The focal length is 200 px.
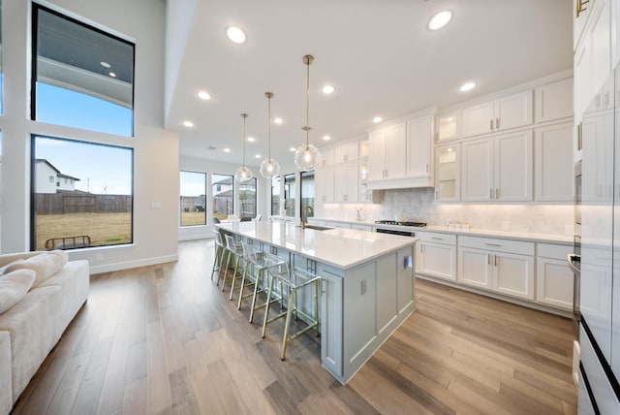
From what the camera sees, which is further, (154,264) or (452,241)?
(154,264)

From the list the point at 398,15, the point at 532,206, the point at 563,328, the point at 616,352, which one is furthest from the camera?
the point at 532,206

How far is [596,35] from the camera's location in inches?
42.3

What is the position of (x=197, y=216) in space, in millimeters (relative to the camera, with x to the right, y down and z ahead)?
(-4023, 328, 7062)

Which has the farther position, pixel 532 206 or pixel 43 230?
pixel 43 230

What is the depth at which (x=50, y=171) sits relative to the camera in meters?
3.39

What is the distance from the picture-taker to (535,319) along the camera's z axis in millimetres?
2246

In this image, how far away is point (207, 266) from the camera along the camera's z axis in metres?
4.14

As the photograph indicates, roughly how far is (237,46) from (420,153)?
3.09 m

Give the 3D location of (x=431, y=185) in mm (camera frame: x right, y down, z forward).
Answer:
(2087, -374, 3400)

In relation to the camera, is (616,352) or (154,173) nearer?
(616,352)

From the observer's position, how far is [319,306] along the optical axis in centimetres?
208

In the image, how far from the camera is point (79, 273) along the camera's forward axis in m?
2.35

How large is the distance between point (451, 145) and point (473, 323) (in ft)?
8.41

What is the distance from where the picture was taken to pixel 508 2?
1.54 meters

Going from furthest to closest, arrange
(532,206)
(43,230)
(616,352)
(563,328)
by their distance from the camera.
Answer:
(43,230) > (532,206) > (563,328) > (616,352)

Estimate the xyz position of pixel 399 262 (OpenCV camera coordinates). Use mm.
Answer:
(945, 577, 2090)

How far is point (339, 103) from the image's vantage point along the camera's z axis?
10.3 feet

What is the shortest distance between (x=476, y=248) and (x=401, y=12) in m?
2.92

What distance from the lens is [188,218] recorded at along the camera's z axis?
693 centimetres

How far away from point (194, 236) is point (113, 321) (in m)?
5.13

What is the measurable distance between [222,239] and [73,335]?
5.83 ft

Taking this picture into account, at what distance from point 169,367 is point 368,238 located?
2.21 m
